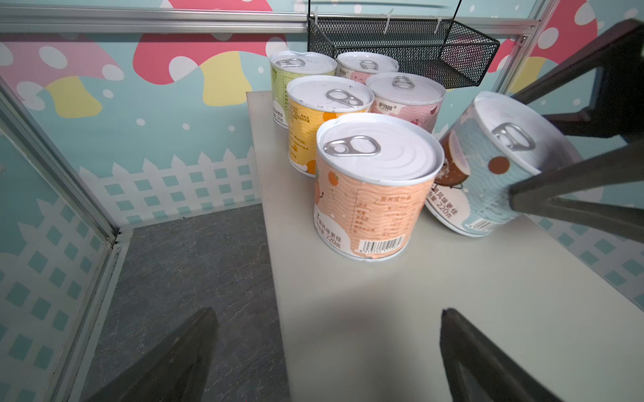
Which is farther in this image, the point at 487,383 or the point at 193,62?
the point at 193,62

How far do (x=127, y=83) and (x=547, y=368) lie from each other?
0.660 m

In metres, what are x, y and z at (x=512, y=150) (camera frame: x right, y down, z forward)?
(0.103, -0.022, 0.124)

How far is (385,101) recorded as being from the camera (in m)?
0.197

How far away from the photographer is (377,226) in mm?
127

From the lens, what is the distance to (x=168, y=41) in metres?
0.422

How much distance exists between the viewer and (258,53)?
48.2cm

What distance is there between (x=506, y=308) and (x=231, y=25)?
537 millimetres

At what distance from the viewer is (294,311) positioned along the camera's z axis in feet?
0.401

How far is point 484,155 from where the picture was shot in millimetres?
129

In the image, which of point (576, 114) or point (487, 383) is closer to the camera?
point (487, 383)

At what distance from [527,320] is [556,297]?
0.031m

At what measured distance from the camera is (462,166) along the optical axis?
142mm

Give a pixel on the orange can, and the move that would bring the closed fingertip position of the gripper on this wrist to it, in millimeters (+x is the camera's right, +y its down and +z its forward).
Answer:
[369,188], offset (22, -53, 18)

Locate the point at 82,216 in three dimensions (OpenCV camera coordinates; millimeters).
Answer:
(-573, 51, 526)

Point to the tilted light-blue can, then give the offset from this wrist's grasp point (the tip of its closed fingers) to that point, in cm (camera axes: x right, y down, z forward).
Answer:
(487,163), offset (9.3, -6.7, 3.5)

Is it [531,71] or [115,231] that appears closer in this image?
[115,231]

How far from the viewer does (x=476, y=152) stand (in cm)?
13.2

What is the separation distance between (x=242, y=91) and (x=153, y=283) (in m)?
0.439
